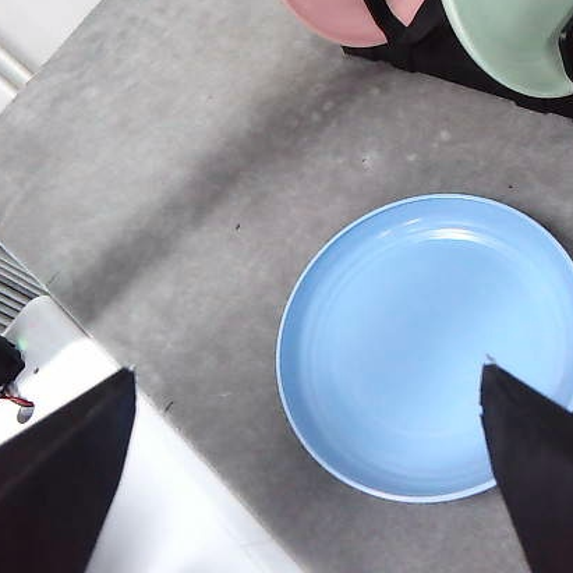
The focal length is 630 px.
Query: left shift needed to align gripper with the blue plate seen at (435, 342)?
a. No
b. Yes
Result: a.
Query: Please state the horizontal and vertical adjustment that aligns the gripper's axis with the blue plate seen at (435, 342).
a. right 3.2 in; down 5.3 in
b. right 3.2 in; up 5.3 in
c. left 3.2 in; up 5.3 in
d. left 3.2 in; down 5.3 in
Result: a.
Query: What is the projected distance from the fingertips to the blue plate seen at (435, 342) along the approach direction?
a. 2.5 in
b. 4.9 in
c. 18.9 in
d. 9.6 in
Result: d.
